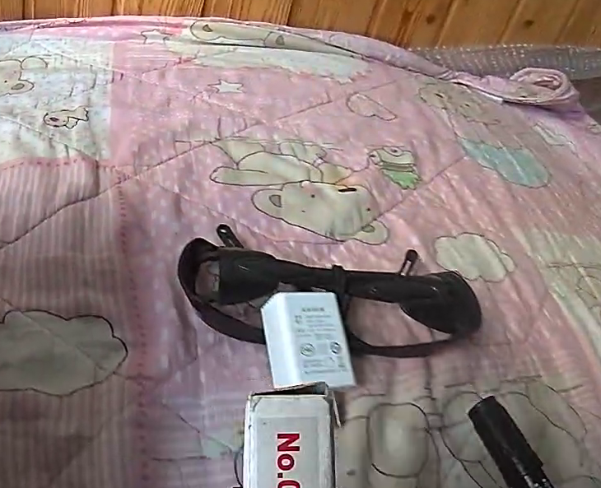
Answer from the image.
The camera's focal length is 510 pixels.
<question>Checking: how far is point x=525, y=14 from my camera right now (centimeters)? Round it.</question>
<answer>I'd say 58 centimeters.</answer>
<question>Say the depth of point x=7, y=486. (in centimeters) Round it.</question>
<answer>Depth: 14 centimeters.</answer>
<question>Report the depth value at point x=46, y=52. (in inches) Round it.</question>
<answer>Somewhere near 16 inches.</answer>
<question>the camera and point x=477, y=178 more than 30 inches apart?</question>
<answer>no</answer>
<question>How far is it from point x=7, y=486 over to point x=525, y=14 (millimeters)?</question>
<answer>About 713 millimeters apart.</answer>
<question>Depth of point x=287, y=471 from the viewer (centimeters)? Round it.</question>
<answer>The depth is 7 centimeters.</answer>
